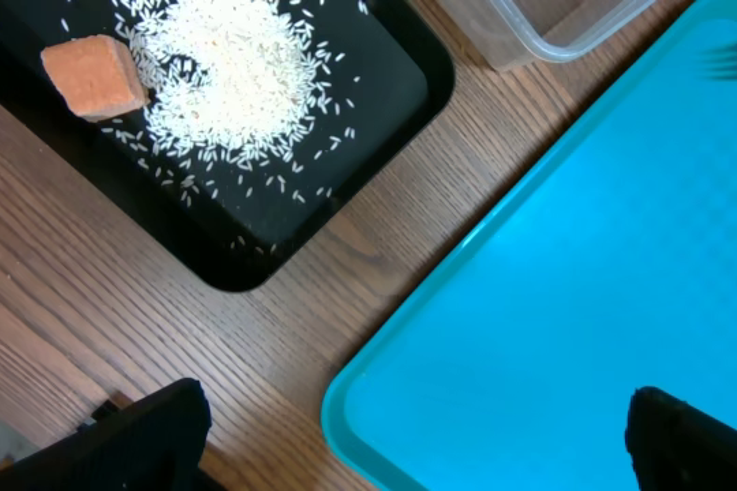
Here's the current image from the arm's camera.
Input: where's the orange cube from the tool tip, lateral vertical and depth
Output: The fingertips need to go 17.1cm to the left, 5.0cm up and 17.9cm forward.
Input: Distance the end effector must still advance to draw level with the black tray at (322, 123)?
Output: 20.8cm from the fingertips.
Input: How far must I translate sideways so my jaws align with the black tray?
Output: Maybe 5.9cm to the left.
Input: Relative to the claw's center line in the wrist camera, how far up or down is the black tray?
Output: Roughly 2.1cm up.
